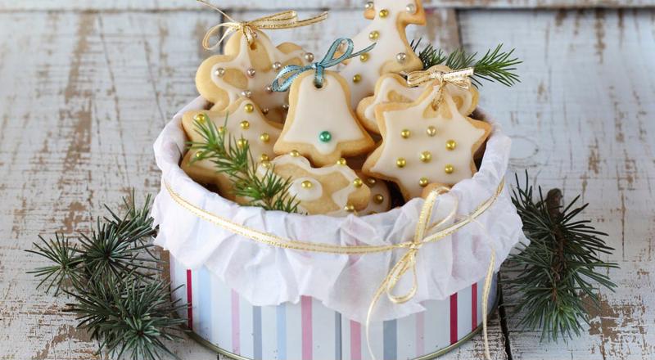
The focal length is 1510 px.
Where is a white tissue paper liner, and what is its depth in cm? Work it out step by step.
Pixel: (326, 268)
Endpoints: (159, 232), (522, 239)
Size in pixels = √((522 − 159)² + (239 − 232)²) = 363 px
Physical size ≈ 18.6 cm
Depth = focal length × physical size ÷ size in pixels = 1510 × 18.6 ÷ 363 = 77.4 cm
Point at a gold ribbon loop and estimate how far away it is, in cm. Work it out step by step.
Pixel: (441, 77)
Endpoints: (407, 77), (472, 75)
Size in pixels = √((472 − 407)² + (77 − 75)²) = 65 px
Physical size ≈ 3.5 cm
Depth = focal length × physical size ÷ size in pixels = 1510 × 3.5 ÷ 65 = 81.3 cm
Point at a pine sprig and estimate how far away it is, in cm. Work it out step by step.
Pixel: (557, 264)
Endpoints: (526, 173), (565, 339)
Size in pixels = √((565 − 526)² + (339 − 173)²) = 171 px
Physical size ≈ 9.7 cm
Depth = focal length × physical size ÷ size in pixels = 1510 × 9.7 ÷ 171 = 85.7 cm
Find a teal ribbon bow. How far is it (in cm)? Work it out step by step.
Pixel: (317, 65)
Endpoints: (272, 87), (374, 43)
Size in pixels = √((374 − 272)² + (87 − 43)²) = 111 px
Physical size ≈ 6.0 cm
Depth = focal length × physical size ÷ size in pixels = 1510 × 6.0 ÷ 111 = 81.6 cm
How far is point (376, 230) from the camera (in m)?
0.751
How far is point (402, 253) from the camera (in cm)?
76.2
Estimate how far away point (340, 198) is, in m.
0.780
